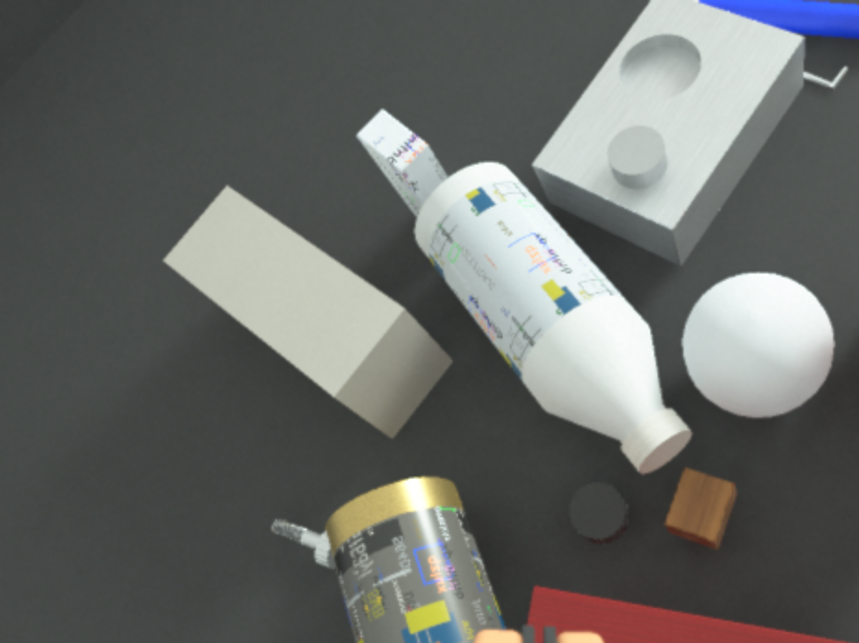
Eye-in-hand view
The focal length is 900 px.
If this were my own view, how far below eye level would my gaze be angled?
About 58 degrees.
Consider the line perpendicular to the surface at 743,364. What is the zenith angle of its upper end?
About 38 degrees.
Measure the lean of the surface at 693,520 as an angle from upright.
About 89 degrees.
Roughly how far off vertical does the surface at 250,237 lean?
About 90 degrees.
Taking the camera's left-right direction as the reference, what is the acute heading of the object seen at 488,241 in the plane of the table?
About 58 degrees.
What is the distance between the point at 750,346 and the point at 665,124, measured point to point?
About 0.142 m.
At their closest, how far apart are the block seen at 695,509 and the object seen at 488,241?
About 0.008 m.
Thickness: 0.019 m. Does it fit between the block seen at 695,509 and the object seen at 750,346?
Yes.
